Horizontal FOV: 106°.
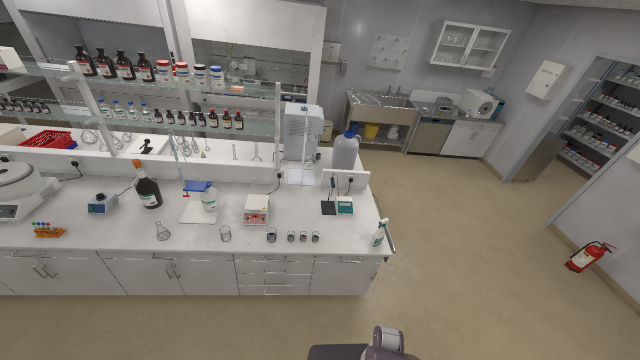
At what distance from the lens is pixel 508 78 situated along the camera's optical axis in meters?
4.268

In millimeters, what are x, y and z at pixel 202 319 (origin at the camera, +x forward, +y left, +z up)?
(2029, 985, -1169)

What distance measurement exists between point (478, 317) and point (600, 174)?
2388mm

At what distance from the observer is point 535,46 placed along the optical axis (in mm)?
3815

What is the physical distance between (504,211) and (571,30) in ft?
8.650

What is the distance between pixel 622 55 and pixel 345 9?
11.233ft

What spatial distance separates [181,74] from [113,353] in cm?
207.3

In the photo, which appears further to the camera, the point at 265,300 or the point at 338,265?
the point at 265,300

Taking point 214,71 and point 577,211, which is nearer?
point 214,71

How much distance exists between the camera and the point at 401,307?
231.0 centimetres

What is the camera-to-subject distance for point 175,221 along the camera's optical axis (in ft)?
5.915

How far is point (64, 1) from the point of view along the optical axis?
8.705ft

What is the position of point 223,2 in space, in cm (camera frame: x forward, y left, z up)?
(280.8, 112.0, 206.0)

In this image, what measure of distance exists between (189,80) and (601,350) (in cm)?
416.1

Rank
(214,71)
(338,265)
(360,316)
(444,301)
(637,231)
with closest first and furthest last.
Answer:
1. (214,71)
2. (338,265)
3. (360,316)
4. (444,301)
5. (637,231)

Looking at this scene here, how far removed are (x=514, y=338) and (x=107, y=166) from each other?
3894 millimetres

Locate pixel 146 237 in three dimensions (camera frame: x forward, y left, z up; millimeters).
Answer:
(1668, 1196, -396)

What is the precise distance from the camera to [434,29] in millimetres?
3842

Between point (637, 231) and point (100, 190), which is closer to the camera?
point (100, 190)

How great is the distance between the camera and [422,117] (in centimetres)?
413.5

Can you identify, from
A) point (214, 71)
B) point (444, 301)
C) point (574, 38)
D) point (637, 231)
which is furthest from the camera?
point (574, 38)

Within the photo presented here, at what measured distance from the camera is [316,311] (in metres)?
2.189

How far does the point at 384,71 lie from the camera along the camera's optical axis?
168.18 inches
